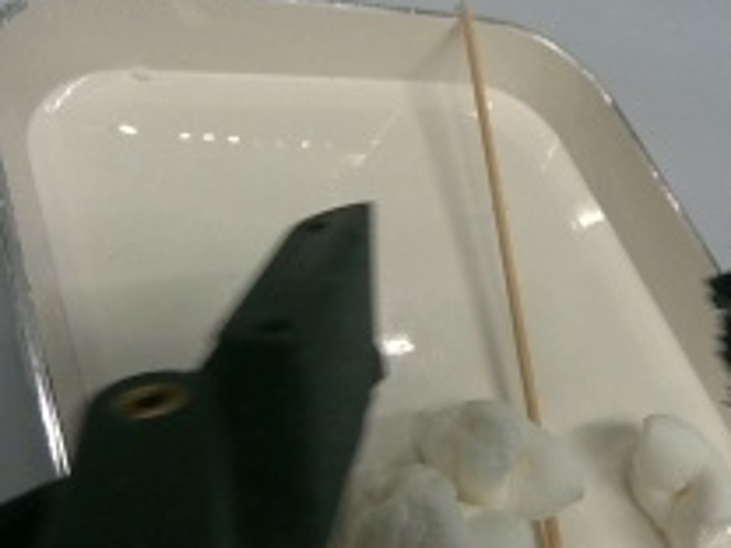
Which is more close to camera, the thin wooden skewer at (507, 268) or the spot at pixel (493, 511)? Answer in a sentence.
From the camera's viewpoint, the closer of the thin wooden skewer at (507, 268) and the spot at pixel (493, 511) is the spot at pixel (493, 511).

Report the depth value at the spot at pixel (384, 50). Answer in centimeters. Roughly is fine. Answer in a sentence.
The range from the camera to the spot at pixel (384, 50) is 19 centimeters.

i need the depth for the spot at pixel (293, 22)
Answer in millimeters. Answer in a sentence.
Looking through the camera, the spot at pixel (293, 22) is about 173 millimeters away.

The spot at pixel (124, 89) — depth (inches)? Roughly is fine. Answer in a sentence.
The spot at pixel (124, 89) sits 6 inches from the camera.

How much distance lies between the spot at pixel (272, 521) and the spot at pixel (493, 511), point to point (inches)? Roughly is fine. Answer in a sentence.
The segment joining the spot at pixel (272, 521) and the spot at pixel (493, 511) has a length of 2 inches.

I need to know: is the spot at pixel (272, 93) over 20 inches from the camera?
No

